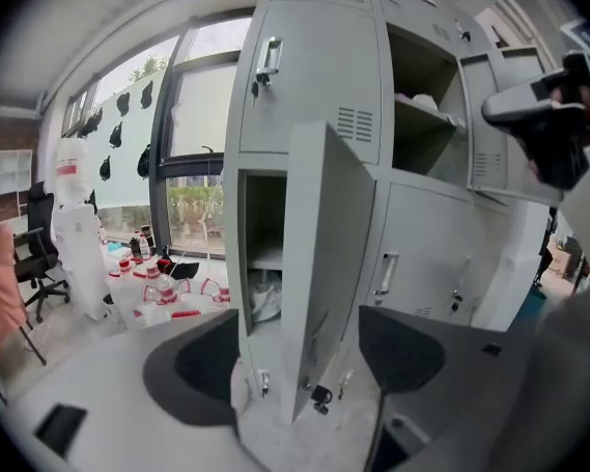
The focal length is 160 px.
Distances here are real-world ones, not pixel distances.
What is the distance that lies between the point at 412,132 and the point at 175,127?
145.7 cm

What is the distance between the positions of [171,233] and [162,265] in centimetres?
49.7

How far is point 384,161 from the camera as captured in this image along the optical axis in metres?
0.255

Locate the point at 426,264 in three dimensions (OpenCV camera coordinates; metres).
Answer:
(0.322, 0.070, 0.311)

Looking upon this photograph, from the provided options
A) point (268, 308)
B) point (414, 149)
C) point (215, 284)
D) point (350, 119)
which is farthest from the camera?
point (215, 284)

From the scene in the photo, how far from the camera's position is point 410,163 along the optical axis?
1.639 feet

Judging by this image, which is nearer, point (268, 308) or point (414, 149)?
point (268, 308)

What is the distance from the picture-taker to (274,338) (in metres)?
0.390

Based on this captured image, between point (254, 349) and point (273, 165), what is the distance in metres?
0.478

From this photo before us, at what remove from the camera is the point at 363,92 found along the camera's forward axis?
22.0 cm

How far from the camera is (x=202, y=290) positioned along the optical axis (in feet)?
1.844

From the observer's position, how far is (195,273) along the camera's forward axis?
0.888m

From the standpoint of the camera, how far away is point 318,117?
23.9 cm

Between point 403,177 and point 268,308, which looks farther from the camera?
point 268,308

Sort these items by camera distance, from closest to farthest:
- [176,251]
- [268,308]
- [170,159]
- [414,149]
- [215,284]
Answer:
[268,308] < [414,149] < [215,284] < [170,159] < [176,251]

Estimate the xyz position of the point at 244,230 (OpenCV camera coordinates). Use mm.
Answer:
(-106, -11, 320)

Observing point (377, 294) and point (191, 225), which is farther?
point (191, 225)

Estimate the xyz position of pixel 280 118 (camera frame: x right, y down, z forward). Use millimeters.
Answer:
(-28, -211, 242)

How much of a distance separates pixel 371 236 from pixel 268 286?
0.937ft

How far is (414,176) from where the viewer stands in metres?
0.260

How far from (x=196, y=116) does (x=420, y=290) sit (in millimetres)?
1541

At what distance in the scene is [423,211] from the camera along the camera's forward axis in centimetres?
27.7

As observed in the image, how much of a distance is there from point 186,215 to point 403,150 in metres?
1.440
